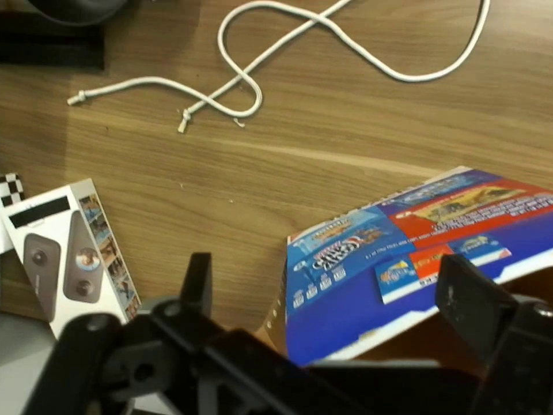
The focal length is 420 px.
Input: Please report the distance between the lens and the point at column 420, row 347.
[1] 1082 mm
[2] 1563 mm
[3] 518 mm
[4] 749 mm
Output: [3] 518 mm
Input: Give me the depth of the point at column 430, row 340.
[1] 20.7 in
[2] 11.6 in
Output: [1] 20.7 in
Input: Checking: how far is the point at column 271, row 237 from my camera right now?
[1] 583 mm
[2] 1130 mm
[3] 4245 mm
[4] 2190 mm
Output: [1] 583 mm
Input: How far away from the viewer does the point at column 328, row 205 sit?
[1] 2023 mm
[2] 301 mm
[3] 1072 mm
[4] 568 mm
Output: [4] 568 mm
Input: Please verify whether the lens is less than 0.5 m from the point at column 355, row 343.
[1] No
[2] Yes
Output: [2] Yes
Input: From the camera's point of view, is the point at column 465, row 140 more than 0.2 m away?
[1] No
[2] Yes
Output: [2] Yes
